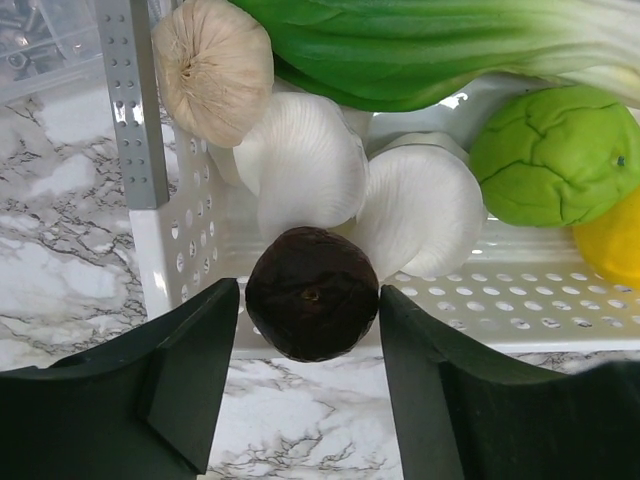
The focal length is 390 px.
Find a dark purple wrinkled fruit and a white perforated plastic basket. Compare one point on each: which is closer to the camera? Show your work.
Dark purple wrinkled fruit: pixel (312, 287), depth ≈ 13.5 cm
White perforated plastic basket: pixel (525, 294), depth ≈ 21.0 cm
Depths: 13.5 < 21.0
Closer to the camera: dark purple wrinkled fruit
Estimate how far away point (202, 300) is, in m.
0.119
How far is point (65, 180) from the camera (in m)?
0.220
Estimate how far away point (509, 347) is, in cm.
16.9
